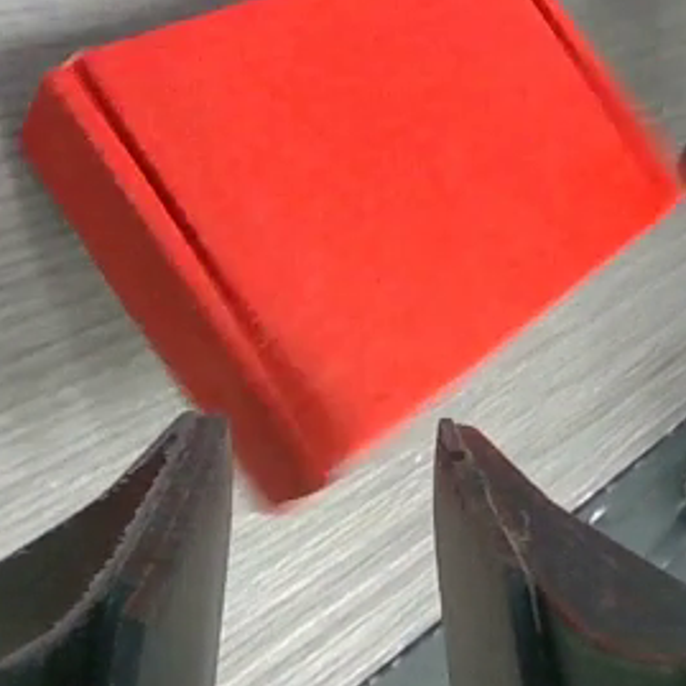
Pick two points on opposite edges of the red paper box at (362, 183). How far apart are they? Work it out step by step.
Physical span ≈ 8.0 cm
Opposite edges: (233, 8), (487, 353)
Span in pixels = √((487 - 233)² + (353 - 8)²) = 428 px
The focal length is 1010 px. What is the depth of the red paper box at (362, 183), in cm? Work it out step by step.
Depth = focal length × physical span / span in pixels = 1010 × 8.0 / 428 = 18.9 cm
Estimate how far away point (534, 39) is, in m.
0.229
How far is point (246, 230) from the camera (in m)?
0.170
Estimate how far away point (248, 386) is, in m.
0.163
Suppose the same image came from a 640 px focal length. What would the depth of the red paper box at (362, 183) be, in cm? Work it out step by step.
Depth = focal length × physical span / span in pixels = 640 × 8.0 / 428 = 12.0 cm
